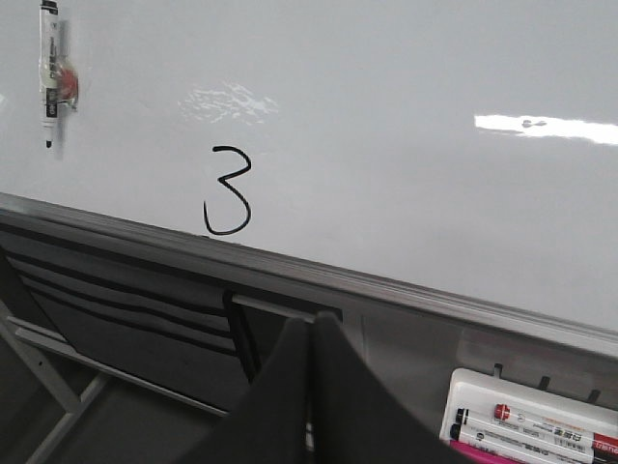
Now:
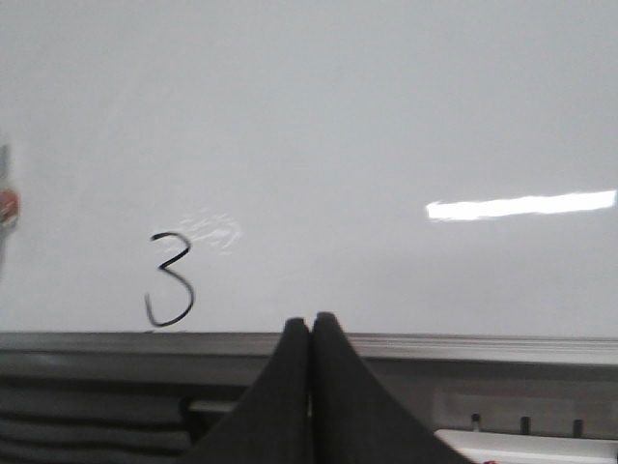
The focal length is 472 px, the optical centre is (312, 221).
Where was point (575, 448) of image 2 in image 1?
[586, 410]
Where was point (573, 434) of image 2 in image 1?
[589, 399]
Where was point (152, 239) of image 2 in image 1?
[213, 150]
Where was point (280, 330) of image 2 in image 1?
[329, 263]
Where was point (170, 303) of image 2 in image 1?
[227, 214]
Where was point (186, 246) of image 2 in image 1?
[247, 165]
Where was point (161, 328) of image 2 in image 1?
[217, 236]
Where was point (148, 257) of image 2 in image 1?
[207, 167]
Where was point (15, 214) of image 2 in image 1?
[76, 95]
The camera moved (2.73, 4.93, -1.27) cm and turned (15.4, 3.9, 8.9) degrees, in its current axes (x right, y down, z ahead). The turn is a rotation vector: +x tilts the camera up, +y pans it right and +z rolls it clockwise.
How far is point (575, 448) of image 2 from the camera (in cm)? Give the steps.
In image 1: (586, 410)
Lens distortion: small
With the camera's turn undone = (586, 410) rotated by (-15.4, -3.9, -8.9) degrees = (619, 516)
Disparity in y = 516 − 448 = 68 px
Pixels from centre = 516 − 221 = 295 px
Depth = (focal length × move down − pixels from centre × move ahead) / disparity = (472 × 4.93 − 295 × (-1.27)) / 68 = (2326.96 − (-374.65)) / 68 = 2701.61 / 68 = 39.7 cm
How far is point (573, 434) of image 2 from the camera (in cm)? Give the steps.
In image 1: (589, 399)
Lens distortion: small
With the camera's turn undone = (589, 399) rotated by (-15.4, -3.9, -8.9) degrees = (618, 502)
Disparity in y = 502 − 434 = 68 px
Pixels from centre = 502 − 221 = 281 px
Depth = (focal length × move down − pixels from centre × move ahead) / disparity = (472 × 4.93 − 281 × (-1.27)) / 68 = (2326.96 − (-356.87)) / 68 = 2683.83 / 68 = 39.5 cm
